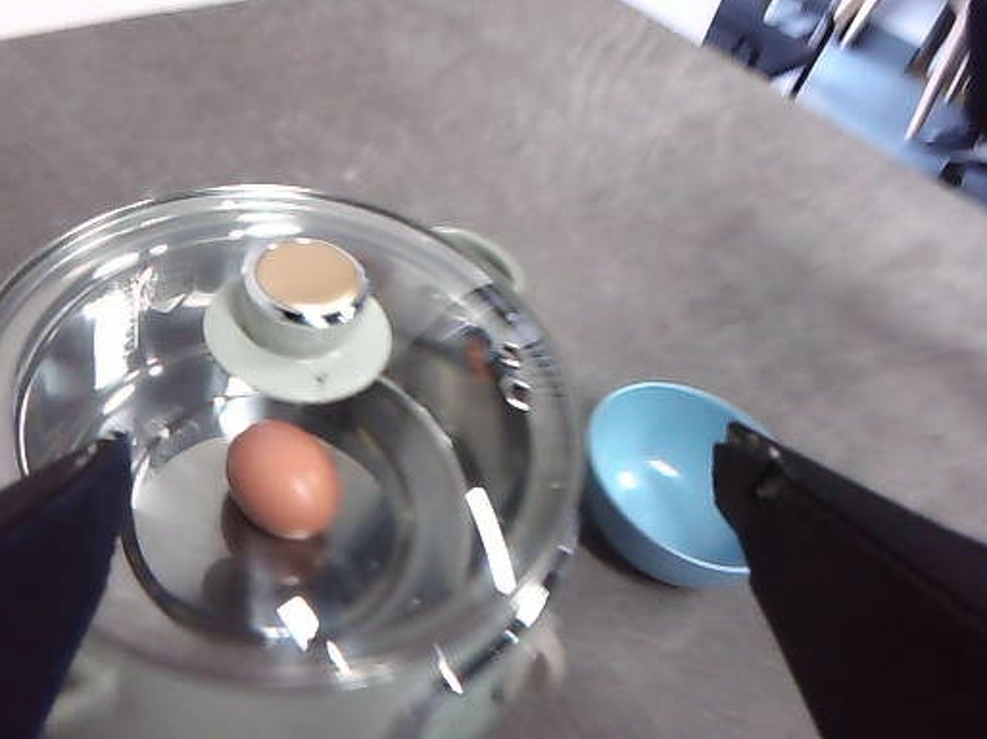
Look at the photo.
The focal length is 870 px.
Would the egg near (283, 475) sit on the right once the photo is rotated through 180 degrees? yes
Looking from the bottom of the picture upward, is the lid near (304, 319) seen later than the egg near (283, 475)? yes
